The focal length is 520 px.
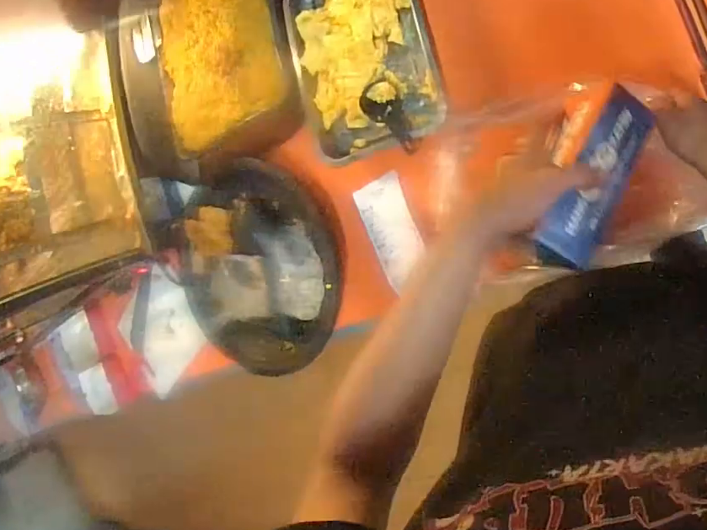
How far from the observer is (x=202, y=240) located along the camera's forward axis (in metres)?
0.896

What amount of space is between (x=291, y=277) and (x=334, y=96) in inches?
10.58

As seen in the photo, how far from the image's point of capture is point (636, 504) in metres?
0.202

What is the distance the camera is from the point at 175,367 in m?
1.098

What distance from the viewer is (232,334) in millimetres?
918

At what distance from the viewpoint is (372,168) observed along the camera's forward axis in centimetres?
74.3

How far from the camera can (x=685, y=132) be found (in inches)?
15.72

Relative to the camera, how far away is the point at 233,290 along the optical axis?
0.870m

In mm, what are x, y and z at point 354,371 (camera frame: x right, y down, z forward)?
(-1, 85, 416)

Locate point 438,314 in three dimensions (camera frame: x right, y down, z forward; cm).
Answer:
(6.8, 4.0, 41.0)

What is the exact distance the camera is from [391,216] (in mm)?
760

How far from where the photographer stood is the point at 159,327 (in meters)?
1.093

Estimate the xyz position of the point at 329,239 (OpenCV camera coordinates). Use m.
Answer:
(-0.036, -0.037, 0.754)
